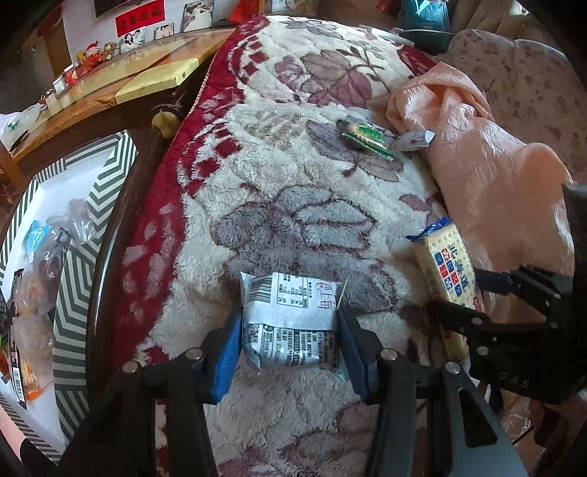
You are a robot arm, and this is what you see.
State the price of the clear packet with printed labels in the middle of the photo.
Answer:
I can't tell what the packet cost from this photo.
What distance is the floral fleece blanket located at <279, 191> from the camera at, in centimetres? Tell me briefly.
Answer:
It's 19.4 centimetres away.
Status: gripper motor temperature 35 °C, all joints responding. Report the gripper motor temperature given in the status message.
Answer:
The gripper motor temperature is 35 °C.
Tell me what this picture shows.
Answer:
Black robotic grippers are positioned around packets on a floral blanket, with a striped-edged box holding more packages on the left and a pinkish cloth on the right.
Range to the spot at <322, 425>, in centimetres? Tell me briefly.
Answer:
Estimated at 11.5 centimetres.
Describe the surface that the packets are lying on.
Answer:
The packets are lying on a soft, fuzzy blanket with a floral pattern in cream, dark red and greyish brown.
